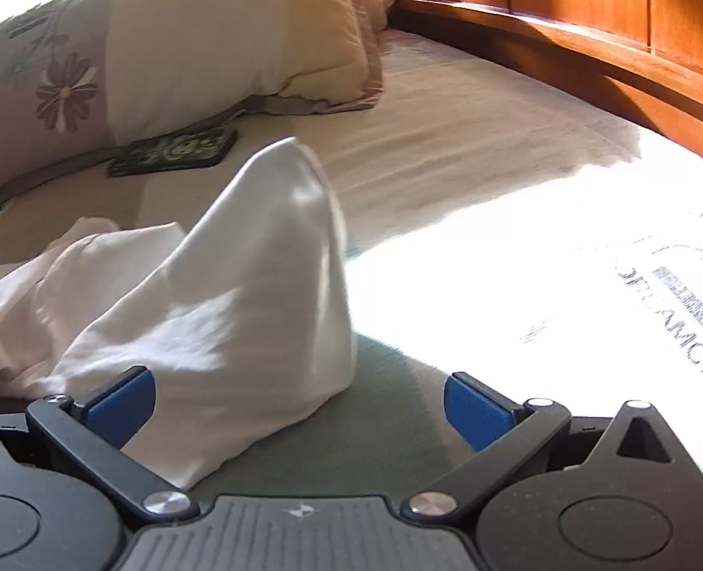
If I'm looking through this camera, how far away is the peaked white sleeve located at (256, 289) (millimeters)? 193 mm
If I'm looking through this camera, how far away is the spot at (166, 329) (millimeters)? 210 mm
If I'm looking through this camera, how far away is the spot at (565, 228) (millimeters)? 261 mm
